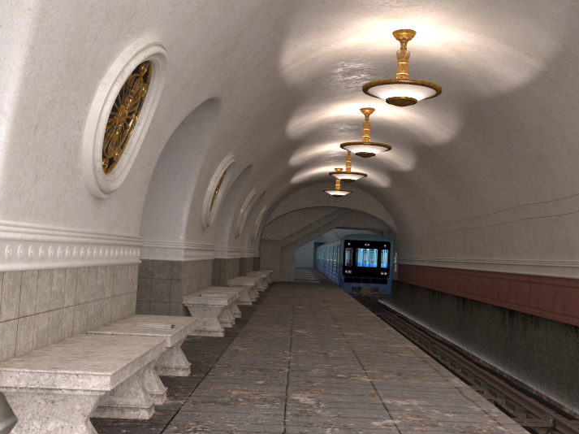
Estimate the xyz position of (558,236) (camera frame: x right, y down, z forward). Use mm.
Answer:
(4187, 298, 11041)

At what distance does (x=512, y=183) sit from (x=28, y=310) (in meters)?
10.0

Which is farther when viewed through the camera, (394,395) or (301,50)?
(301,50)

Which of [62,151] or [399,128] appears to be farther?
[399,128]

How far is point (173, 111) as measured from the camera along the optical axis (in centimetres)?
680

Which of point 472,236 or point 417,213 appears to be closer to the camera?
point 472,236

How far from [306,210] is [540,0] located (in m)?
22.1

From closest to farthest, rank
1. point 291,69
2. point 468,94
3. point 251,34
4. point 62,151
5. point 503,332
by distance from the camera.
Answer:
point 62,151 → point 251,34 → point 291,69 → point 468,94 → point 503,332

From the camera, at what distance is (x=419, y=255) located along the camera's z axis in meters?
23.9

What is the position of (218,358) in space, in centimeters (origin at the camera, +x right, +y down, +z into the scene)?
(-74, 149, 772)

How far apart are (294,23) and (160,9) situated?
2.96 metres

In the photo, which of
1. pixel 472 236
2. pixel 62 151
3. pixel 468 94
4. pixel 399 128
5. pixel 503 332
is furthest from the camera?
pixel 472 236

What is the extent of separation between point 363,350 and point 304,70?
3.89 m

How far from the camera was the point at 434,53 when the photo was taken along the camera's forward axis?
974cm

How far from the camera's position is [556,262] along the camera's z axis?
11.1m

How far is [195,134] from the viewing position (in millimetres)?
9115

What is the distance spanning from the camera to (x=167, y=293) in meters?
9.57

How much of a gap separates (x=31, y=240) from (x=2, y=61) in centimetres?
105

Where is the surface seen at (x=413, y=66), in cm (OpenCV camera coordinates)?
(185, -224, 1055)

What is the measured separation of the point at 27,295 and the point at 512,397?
8.86 m

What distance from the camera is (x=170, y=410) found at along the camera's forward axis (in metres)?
5.12

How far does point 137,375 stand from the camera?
490 centimetres

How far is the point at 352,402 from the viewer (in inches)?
222
